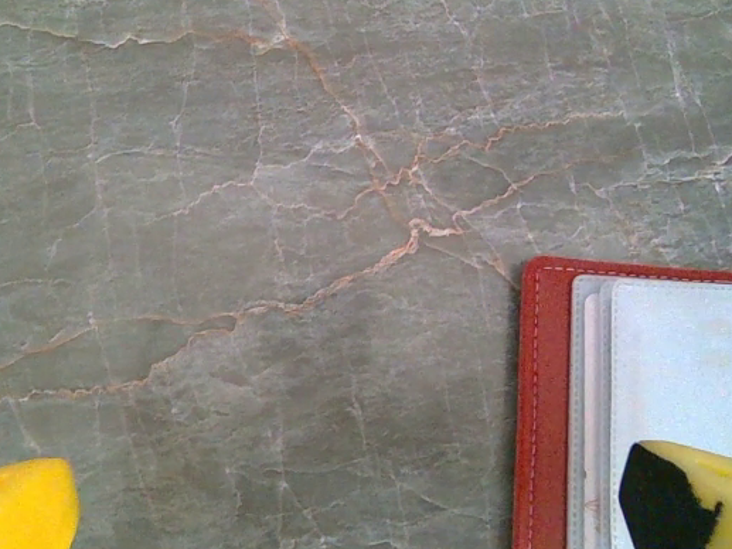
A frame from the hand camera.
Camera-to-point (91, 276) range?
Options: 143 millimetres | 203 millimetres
143 millimetres

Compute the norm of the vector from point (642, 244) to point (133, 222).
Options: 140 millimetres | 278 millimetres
140 millimetres

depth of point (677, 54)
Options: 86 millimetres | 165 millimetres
165 millimetres

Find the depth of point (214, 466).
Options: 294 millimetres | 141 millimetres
141 millimetres

